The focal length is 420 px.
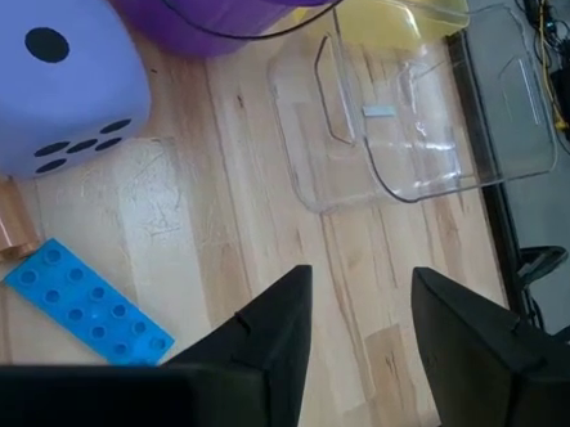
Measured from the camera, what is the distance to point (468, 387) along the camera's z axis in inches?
2.80

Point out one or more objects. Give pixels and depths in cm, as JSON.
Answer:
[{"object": "small blue brick", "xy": [86, 305], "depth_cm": 25.6}, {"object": "purple die", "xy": [30, 68], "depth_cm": 19.8}]

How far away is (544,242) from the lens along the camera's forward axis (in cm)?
212.3

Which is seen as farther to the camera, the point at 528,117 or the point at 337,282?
the point at 528,117

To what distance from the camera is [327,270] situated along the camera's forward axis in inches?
14.10

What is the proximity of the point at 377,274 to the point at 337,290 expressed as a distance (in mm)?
49

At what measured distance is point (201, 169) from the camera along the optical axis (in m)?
0.318

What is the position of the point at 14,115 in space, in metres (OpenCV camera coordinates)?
(-0.118, -0.043, 0.194)

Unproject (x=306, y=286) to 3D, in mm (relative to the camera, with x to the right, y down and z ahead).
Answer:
(5, 16, 93)

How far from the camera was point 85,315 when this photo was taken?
0.836 feet

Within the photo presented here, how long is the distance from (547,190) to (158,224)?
249.2cm

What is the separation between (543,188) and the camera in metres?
2.219

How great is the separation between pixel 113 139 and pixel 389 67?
0.305m

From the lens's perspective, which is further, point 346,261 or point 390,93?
point 390,93

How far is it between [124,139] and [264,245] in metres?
0.126

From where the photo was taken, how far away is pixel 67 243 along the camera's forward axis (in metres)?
0.267

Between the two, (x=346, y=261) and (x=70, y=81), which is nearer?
(x=70, y=81)

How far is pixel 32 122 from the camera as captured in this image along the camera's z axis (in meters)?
0.198
